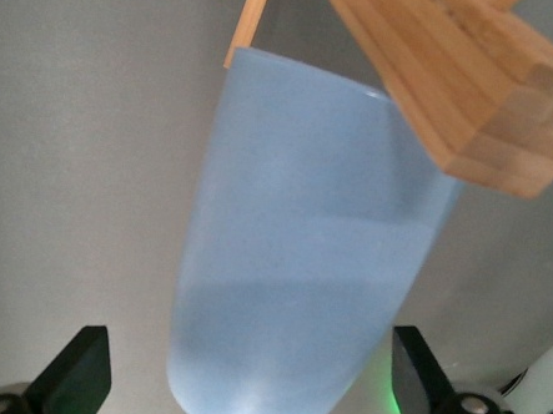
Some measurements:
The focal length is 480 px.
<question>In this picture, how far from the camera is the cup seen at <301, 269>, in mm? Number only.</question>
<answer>123</answer>
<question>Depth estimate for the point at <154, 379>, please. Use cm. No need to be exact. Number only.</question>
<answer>85</answer>
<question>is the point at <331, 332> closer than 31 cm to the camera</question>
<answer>yes</answer>
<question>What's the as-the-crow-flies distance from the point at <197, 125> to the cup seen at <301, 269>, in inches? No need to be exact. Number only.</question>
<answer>15</answer>
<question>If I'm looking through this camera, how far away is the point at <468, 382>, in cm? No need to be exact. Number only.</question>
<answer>108</answer>
